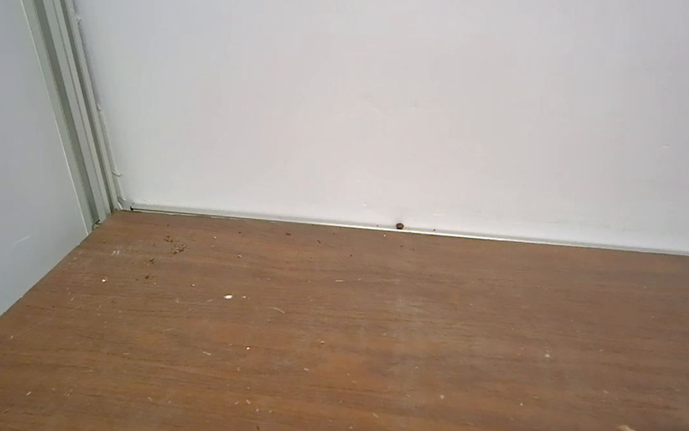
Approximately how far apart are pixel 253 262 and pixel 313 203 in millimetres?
128

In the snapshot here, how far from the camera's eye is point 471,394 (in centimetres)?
25.4

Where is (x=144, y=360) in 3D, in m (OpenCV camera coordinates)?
(-0.128, 0.087, 0.257)

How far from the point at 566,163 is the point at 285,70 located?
28.8 centimetres

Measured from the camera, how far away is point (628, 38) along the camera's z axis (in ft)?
1.42

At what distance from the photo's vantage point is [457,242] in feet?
1.37

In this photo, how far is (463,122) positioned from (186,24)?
0.28 m

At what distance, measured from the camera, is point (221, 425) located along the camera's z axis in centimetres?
21.9

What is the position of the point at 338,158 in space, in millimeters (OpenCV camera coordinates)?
(-9, -51, 463)

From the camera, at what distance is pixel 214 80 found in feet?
1.45

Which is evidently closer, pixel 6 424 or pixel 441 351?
pixel 6 424

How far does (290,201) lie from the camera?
475 mm

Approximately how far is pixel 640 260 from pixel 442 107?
0.22 m

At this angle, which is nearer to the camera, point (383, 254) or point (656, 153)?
point (383, 254)

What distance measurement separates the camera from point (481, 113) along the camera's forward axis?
17.79 inches

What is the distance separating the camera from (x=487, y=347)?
293 mm

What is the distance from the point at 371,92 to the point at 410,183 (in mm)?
93

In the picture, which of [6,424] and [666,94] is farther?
[666,94]

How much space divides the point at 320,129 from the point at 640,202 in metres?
0.33

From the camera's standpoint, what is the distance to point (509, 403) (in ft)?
0.82

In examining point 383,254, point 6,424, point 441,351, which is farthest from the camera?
point 383,254

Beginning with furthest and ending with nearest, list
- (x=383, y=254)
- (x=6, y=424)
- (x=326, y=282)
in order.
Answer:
1. (x=383, y=254)
2. (x=326, y=282)
3. (x=6, y=424)

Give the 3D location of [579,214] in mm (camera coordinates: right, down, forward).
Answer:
(238, 4, 478)
